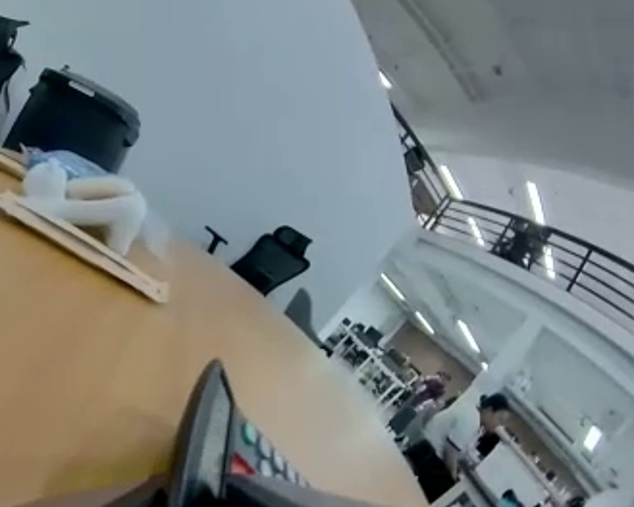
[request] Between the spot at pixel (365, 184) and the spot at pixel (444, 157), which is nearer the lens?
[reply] The spot at pixel (365, 184), I think.
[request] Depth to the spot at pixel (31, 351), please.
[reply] 0.3 feet, roughly.
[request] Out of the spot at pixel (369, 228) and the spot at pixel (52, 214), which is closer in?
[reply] The spot at pixel (52, 214) sits closer.
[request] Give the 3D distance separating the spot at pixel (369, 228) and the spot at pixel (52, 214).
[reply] Best guess: 9.1 feet.
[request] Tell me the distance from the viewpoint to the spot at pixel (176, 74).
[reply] Its depth is about 5.7 feet.
